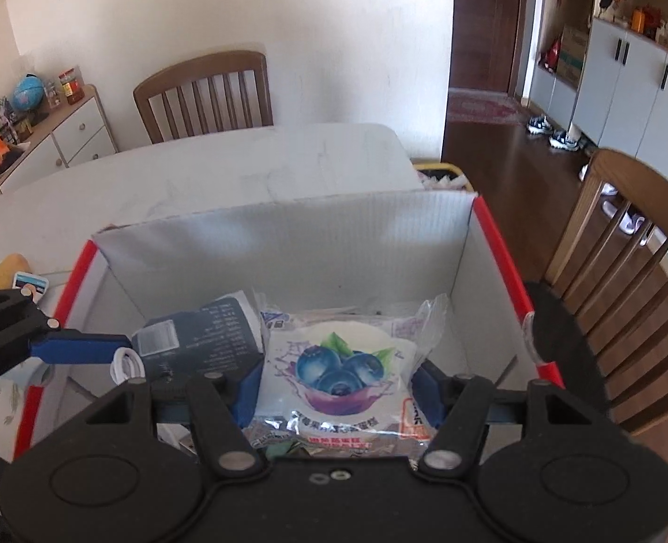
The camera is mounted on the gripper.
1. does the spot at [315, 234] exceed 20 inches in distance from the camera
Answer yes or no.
No.
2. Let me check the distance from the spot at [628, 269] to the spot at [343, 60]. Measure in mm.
1466 millimetres.
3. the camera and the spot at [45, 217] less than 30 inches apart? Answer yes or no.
Yes.
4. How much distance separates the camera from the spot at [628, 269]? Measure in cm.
115 centimetres.
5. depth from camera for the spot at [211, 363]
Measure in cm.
21 centimetres.
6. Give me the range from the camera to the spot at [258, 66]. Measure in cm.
94 centimetres.
